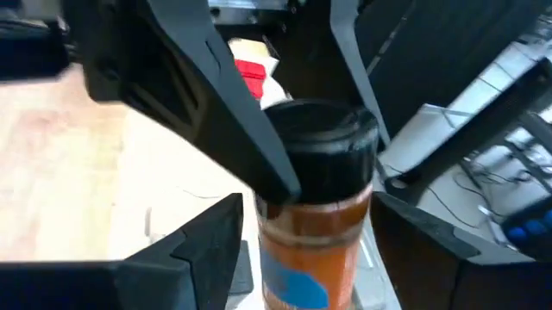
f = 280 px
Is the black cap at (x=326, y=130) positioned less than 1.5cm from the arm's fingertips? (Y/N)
N
